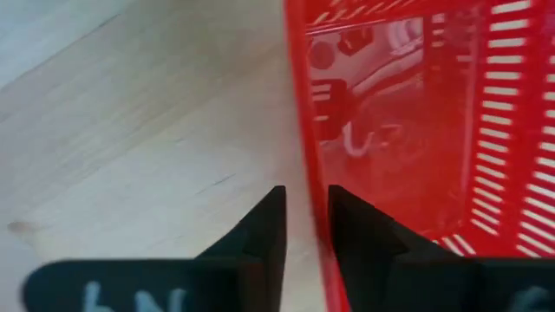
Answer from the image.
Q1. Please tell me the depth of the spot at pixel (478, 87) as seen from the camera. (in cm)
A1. 13.7 cm

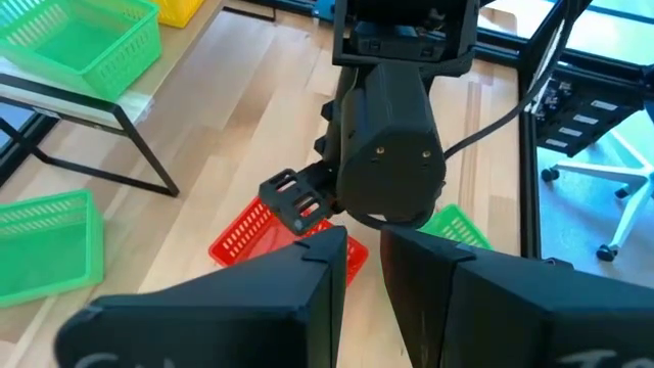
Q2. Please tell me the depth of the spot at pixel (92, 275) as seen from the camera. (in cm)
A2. 37.1 cm

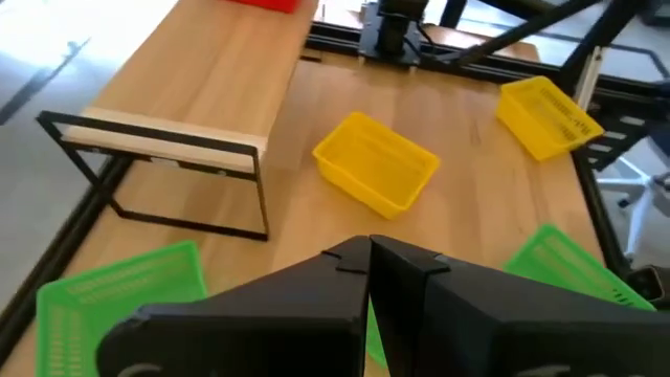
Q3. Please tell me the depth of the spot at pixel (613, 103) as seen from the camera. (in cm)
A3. 72.4 cm

